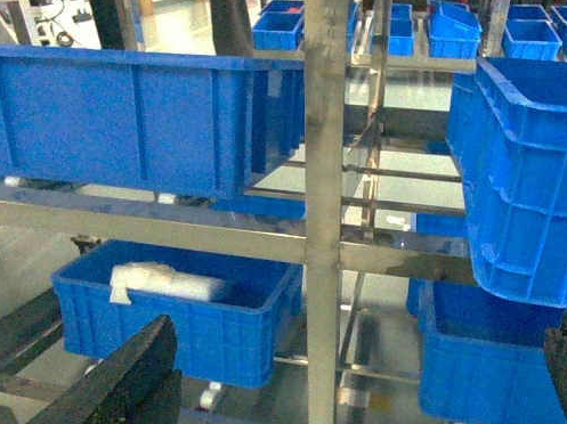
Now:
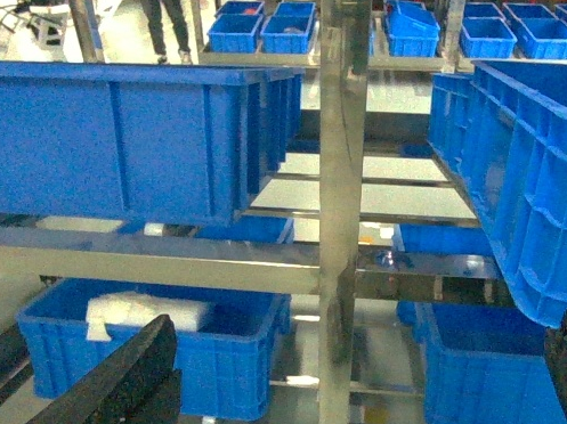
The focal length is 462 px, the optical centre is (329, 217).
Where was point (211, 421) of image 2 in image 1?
[218, 386]
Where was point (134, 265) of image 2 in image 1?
[145, 228]
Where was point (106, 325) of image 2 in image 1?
[127, 289]
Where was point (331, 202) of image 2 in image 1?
[315, 177]
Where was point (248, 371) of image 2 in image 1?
[252, 341]
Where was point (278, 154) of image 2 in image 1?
[290, 141]
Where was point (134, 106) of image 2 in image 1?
[152, 87]
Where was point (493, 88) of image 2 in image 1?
[484, 81]
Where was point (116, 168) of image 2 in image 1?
[135, 141]
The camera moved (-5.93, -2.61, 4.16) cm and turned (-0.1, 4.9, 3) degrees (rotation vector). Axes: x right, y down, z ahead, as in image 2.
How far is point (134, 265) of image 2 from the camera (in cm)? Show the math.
Match in image 1: (145, 228)
Lens distortion: small
Corrected for the turn = (145, 228) rotated by (0.1, -4.9, -3) degrees = (98, 239)
Disparity in x = 98 - 134 = -36 px
Pixels from centre = 98 - 329 = -231 px
Depth = (focal length * move right - pixels from centre * move ahead) / disparity = (462 * (-5.93) - (-231) * 4.16) / (-36) = (-2739.66 - (-960.96)) / (-36) = -1778.7 / (-36) = 49.4 cm
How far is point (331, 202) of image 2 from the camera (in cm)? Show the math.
Match in image 1: (315, 177)
Lens distortion: small
Corrected for the turn = (315, 177) rotated by (0.1, -4.9, -3) degrees = (273, 178)
Disparity in x = 273 - 331 = -58 px
Pixels from centre = 273 - 329 = -56 px
Depth = (focal length * move right - pixels from centre * move ahead) / disparity = (462 * (-5.93) - (-56) * 4.16) / (-58) = (-2739.66 - (-232.96)) / (-58) = -2506.7 / (-58) = 43.2 cm
